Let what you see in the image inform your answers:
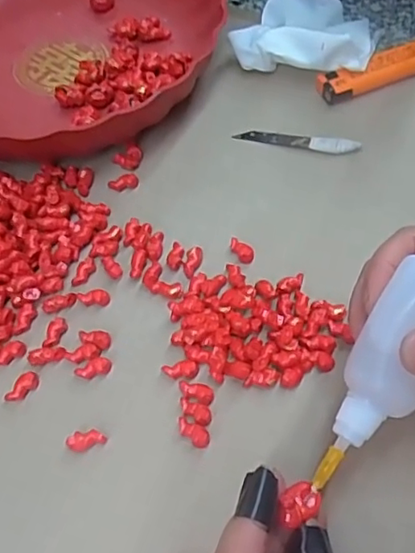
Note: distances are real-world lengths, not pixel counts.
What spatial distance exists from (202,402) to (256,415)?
2.8cm

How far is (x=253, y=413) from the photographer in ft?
0.928

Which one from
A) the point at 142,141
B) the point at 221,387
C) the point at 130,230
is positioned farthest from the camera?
the point at 142,141

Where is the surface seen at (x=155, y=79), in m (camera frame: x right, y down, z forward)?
(-0.036, -0.136, 0.397)

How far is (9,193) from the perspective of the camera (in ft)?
1.151

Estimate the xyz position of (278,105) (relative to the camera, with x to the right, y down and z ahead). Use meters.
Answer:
(0.049, -0.118, 0.393)

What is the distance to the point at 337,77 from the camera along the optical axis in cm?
39.0

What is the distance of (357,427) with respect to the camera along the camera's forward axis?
22.2cm

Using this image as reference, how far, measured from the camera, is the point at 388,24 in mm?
442

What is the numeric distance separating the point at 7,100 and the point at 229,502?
31.8cm

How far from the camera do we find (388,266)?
23.7 centimetres

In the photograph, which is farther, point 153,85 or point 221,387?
point 153,85

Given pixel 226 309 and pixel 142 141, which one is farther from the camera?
pixel 142 141

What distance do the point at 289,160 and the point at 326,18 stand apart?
0.144 metres

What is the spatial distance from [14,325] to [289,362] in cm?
14.9

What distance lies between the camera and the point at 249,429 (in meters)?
0.278

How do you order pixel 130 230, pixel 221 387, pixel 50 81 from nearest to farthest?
pixel 221 387 → pixel 130 230 → pixel 50 81

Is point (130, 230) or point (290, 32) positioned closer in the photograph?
point (130, 230)

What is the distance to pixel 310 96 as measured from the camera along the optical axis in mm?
396

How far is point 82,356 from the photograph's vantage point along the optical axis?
29.9 centimetres

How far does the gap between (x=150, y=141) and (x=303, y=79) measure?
0.118 meters

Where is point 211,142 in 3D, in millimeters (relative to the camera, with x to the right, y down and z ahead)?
(3, -90, 385)

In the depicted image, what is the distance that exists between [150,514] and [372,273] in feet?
0.481
